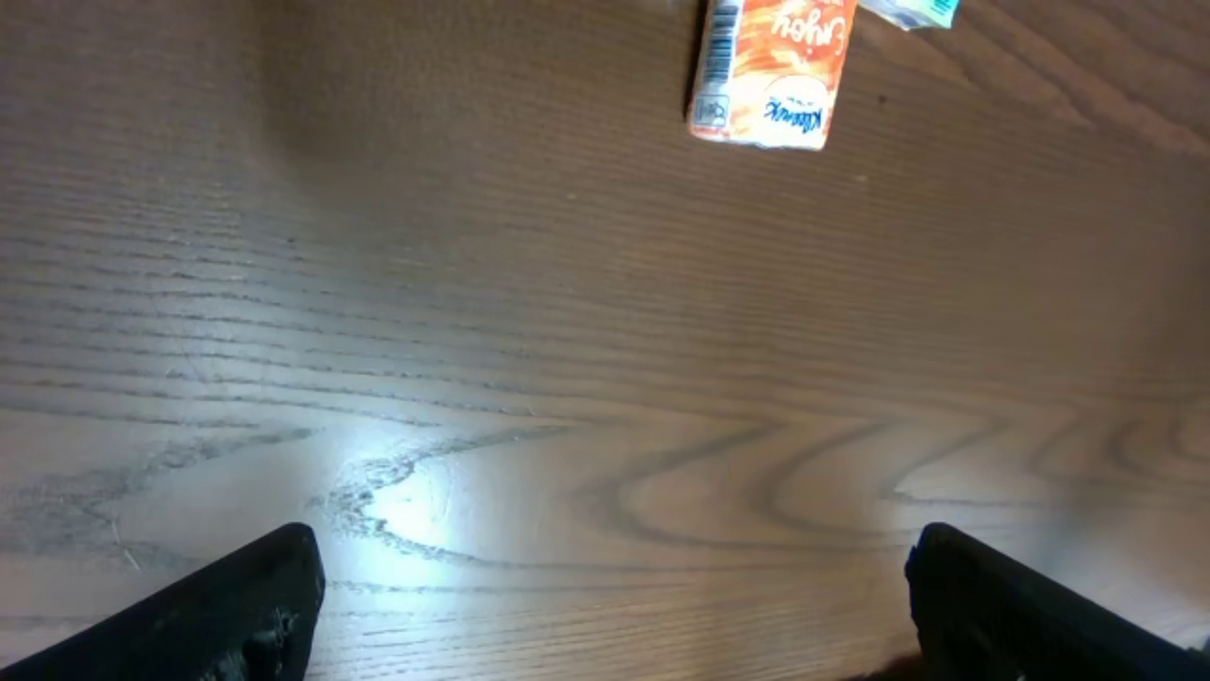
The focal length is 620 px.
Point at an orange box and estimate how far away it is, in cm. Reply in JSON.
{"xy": [776, 40], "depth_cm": 22.0}
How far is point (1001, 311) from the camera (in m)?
0.377
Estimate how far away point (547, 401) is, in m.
0.269
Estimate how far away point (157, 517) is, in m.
0.218
